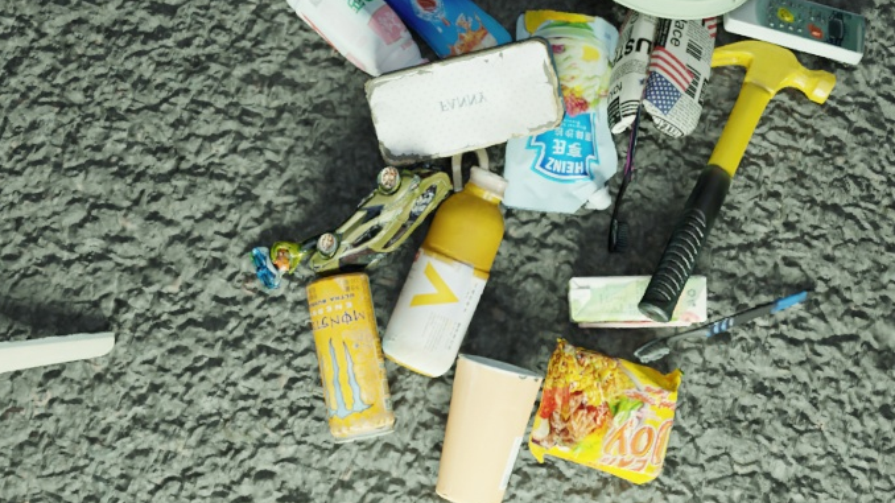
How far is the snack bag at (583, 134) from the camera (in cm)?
114.3
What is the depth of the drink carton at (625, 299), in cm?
110.6
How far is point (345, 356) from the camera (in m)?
1.06
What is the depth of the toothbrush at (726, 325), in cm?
110.5
